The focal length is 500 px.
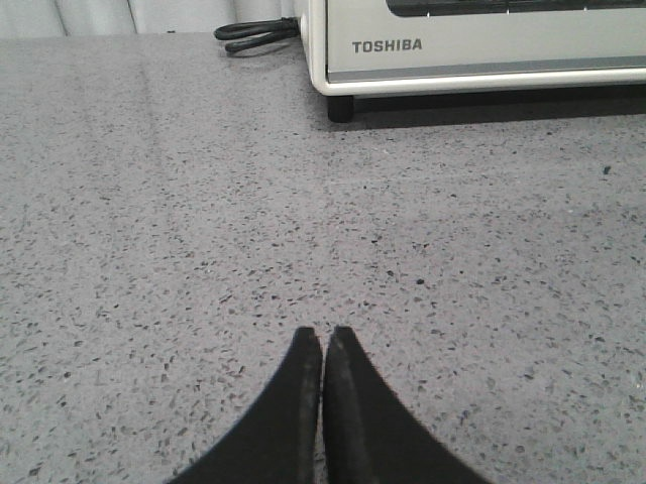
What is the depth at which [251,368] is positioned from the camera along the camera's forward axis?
16.8cm

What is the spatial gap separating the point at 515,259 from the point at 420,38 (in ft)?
0.465

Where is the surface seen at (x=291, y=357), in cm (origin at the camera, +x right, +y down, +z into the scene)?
(-0.6, 2.6, 9.5)

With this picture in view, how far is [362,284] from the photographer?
0.198m

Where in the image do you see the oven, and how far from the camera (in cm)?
(485,45), 28.2 cm

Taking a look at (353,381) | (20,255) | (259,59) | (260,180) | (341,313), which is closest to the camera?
(353,381)

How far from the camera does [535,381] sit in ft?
0.517

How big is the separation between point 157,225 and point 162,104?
166mm

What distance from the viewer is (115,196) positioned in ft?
0.871

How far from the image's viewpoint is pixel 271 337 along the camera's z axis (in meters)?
0.179

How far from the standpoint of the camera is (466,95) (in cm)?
34.7

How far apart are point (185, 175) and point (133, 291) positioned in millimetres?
94

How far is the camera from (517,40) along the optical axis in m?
0.281

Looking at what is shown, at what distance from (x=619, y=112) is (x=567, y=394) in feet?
0.735

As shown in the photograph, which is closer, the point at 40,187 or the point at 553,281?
the point at 553,281

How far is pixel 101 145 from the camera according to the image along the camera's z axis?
319 mm

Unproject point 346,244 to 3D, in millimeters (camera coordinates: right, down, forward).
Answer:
(10, 10, 219)

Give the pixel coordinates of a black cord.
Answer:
(256,32)

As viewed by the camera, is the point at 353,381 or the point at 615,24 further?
the point at 615,24
